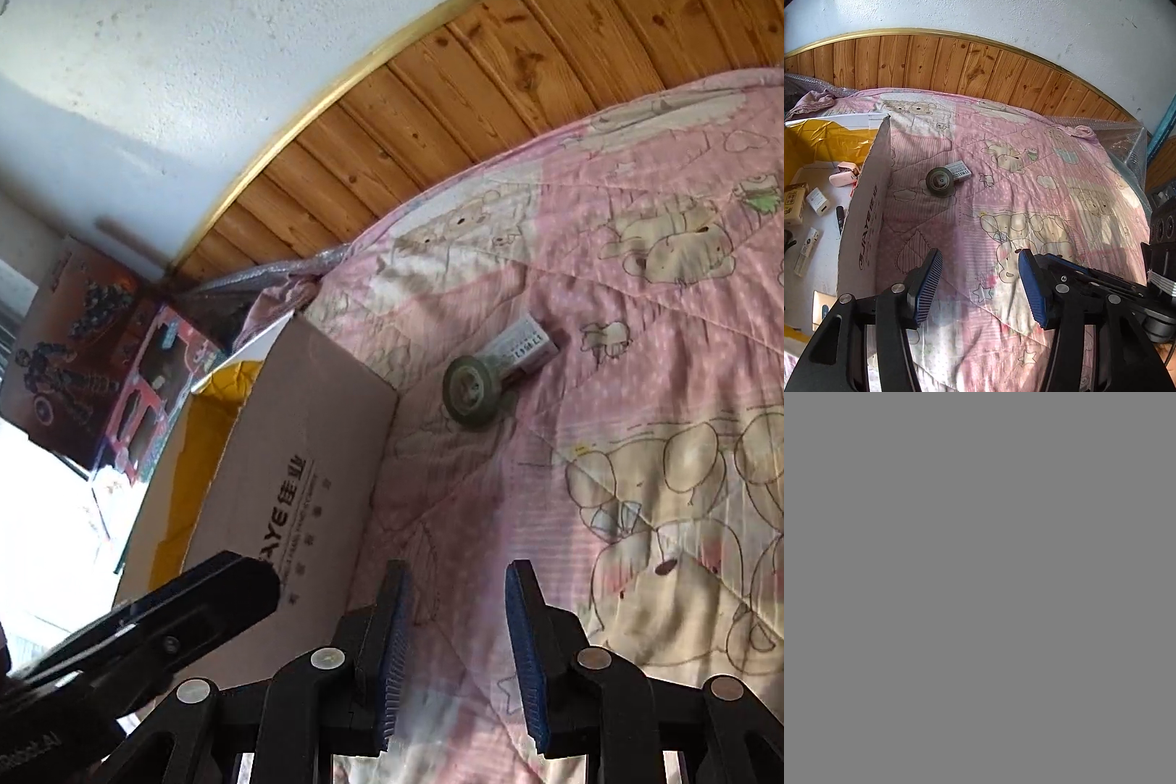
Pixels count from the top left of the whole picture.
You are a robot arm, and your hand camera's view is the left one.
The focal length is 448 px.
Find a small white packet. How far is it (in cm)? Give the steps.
Position in the image: (525, 348)
Endpoints: (448, 412), (537, 323)
Apparent span = √((537 − 448)² + (412 − 323)²) = 126 px
True span ≈ 9.0 cm
Depth = focal length × true span / apparent span = 448 × 9.0 / 126 = 32.0 cm
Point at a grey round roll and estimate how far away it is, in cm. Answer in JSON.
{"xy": [478, 393], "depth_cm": 30.2}
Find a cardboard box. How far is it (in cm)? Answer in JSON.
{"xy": [284, 485], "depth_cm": 27.9}
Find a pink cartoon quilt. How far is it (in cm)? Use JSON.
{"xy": [747, 341], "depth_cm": 20.4}
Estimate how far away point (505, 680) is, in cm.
20.8
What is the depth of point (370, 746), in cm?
6.5
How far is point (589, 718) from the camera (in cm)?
6.5
